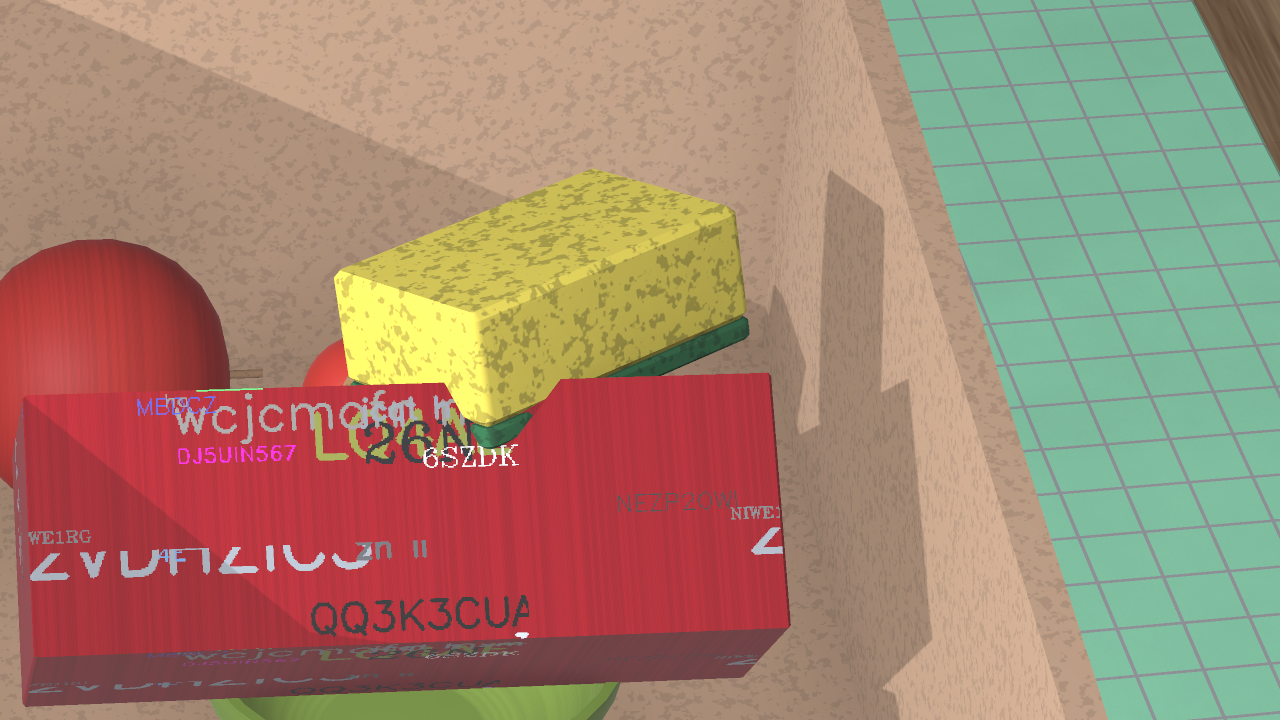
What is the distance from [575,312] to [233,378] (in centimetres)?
18.8

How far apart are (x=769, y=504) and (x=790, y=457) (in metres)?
0.21

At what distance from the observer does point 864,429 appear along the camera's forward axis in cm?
147.3

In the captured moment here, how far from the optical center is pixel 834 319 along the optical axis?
1.51 m

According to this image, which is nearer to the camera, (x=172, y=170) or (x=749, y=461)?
(x=749, y=461)

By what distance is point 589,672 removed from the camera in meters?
1.41

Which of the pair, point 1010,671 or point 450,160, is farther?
point 450,160

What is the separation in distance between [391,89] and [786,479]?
0.559 ft

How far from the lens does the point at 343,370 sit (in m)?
1.54

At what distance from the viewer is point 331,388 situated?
4.459 feet

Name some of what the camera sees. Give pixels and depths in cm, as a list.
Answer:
- sponge (547,297): 136.1 cm

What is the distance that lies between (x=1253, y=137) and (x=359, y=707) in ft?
1.39

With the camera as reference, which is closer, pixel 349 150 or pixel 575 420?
pixel 575 420

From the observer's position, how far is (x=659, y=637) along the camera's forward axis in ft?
4.47

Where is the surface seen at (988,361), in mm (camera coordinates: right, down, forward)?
(92, 0, 1356)

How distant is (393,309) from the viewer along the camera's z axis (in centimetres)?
137.1

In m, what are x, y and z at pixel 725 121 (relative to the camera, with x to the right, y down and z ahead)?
(0.026, -0.073, 1.565)

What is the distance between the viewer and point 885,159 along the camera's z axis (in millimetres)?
1432
